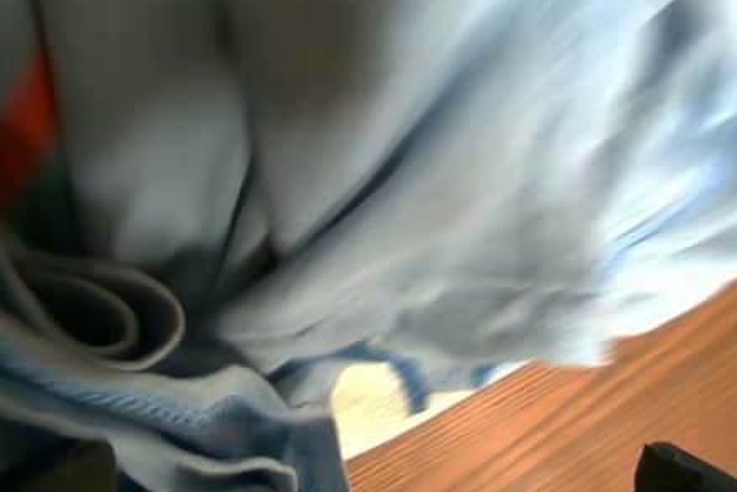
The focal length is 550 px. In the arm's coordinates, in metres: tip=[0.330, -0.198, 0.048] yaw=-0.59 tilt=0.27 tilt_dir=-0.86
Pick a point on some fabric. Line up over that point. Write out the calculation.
Fabric: at (229, 183)
Where the gripper would land: (334, 341)
Error right in the picture ≈ -0.018 m
Error up in the picture ≈ 0.040 m
Picture right, in the arm's axes = (cos(yaw), sin(yaw)) = (cos(-0.59), sin(-0.59)) = (0.831, -0.556)
Picture up, in the arm's axes = (-sin(yaw), cos(yaw)) = (0.556, 0.831)
Move = error right × picture right + error up × picture up = -0.018 × (0.831, -0.556) + 0.040 × (0.556, 0.831) = (0.007, 0.043) m
Goal = tip + move = (0.330, -0.198) + (0.007, 0.043) = (0.337, -0.155) m
Distance to move = √(0.007² + 0.043²) = 0.044 m
Lined up before moving (within 0.02 m)? 0.044 ≥ 0.02, so no
